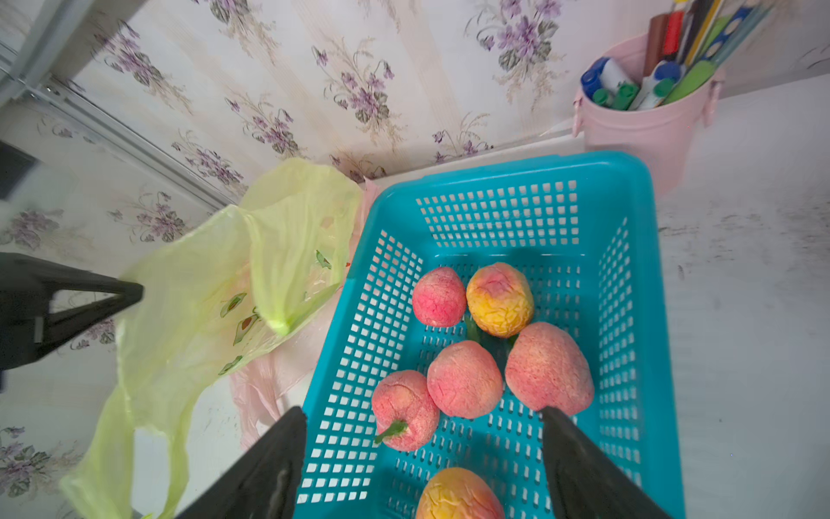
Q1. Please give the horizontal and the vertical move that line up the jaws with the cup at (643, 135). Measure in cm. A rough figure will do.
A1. 19 cm to the right and 6 cm up.

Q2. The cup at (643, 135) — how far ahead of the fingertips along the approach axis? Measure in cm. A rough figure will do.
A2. 20 cm.

